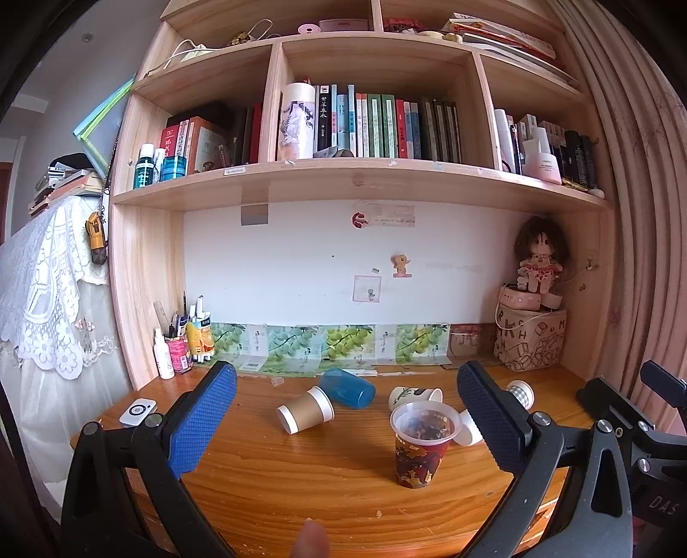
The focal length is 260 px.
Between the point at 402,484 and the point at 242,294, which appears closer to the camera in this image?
the point at 402,484

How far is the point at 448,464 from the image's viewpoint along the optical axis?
31.3 cm

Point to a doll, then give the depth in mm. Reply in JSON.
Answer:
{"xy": [541, 257], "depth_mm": 577}

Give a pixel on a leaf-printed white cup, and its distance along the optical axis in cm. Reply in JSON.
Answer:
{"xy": [412, 392], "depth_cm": 43.9}

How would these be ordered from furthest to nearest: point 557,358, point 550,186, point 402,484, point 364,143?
point 557,358 > point 364,143 > point 550,186 > point 402,484

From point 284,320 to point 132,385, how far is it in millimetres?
469

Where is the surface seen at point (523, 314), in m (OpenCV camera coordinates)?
(0.460, 0.071, 0.564)

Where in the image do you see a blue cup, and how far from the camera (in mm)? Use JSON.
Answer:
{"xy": [348, 385], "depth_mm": 495}

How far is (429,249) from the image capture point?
677 mm

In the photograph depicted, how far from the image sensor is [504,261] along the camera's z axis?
2.207 feet

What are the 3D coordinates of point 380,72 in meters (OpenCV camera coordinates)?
(0.082, -0.484, 0.446)

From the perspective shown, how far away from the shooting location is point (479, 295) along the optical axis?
0.69 m

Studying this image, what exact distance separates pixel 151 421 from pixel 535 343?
766 mm

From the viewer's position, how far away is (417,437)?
1.045ft

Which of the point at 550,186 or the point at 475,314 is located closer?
the point at 550,186

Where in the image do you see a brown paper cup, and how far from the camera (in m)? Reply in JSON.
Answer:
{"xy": [305, 414], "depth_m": 0.402}

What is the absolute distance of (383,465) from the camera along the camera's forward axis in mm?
329

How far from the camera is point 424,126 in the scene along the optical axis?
0.49 metres

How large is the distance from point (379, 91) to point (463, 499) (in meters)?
0.84

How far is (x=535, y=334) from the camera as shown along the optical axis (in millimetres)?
554

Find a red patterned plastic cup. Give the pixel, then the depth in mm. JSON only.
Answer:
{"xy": [423, 446], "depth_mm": 251}

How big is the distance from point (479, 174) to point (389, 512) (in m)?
0.51

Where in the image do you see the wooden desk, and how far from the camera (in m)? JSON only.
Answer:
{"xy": [300, 485], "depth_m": 0.288}
